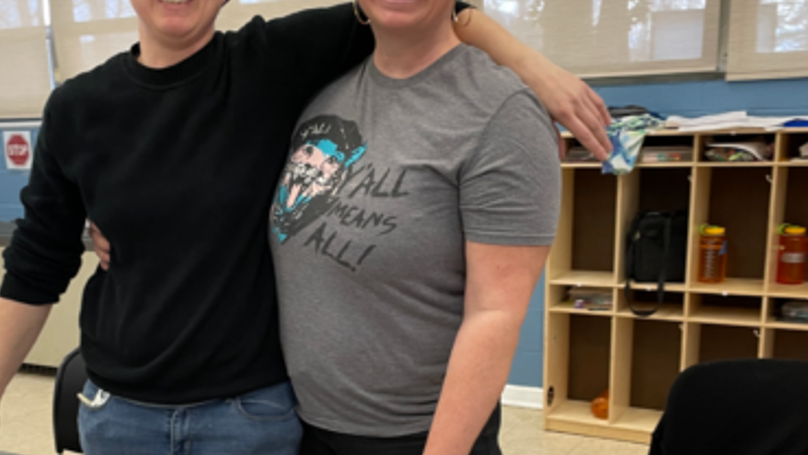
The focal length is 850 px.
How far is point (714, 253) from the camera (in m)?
3.234
